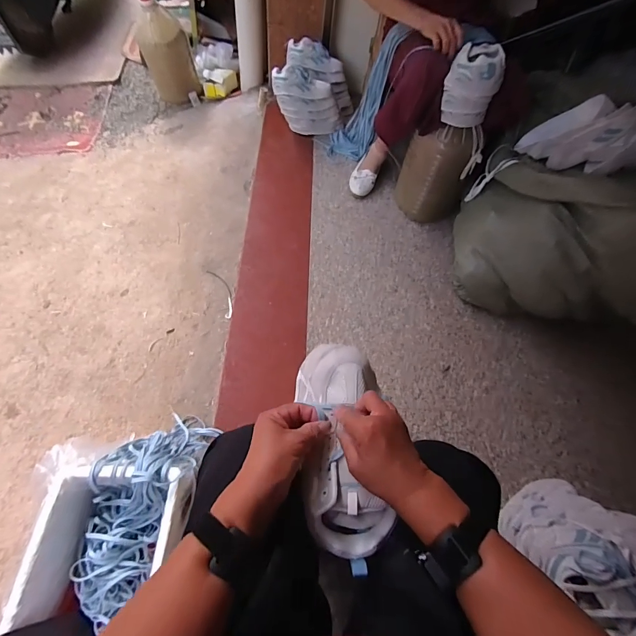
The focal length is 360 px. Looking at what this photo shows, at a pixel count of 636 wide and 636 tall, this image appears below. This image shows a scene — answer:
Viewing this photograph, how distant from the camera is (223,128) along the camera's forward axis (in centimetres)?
146.6

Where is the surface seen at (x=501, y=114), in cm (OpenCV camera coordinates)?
(54.2, -60.1, 106.4)

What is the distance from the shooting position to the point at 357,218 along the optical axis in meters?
1.235

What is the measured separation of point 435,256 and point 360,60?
0.896 meters

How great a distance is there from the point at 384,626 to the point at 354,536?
8.5 cm

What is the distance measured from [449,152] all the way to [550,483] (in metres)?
0.900

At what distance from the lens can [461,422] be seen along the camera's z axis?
2.980 ft

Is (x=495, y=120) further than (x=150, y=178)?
No

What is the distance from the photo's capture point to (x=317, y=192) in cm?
128.4

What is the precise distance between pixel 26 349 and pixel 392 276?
1.080 metres

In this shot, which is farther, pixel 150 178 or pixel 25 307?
pixel 150 178

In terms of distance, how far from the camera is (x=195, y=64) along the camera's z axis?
5.240 feet

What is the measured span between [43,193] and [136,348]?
782 millimetres

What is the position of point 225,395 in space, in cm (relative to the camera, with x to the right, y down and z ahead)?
(-23.1, 19.4, 90.1)

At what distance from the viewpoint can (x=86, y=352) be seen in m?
0.996

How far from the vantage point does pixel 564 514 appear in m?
0.664

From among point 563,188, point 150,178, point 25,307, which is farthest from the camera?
point 150,178

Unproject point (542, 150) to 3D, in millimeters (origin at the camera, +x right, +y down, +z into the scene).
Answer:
(582, -434, 933)

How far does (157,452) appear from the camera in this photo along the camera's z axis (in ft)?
2.364

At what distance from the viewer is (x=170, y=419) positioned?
88.5 cm

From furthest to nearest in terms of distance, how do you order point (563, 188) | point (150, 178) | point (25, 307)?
point (150, 178) > point (25, 307) > point (563, 188)

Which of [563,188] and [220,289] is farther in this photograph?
[220,289]

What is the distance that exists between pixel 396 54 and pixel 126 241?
40.43 inches
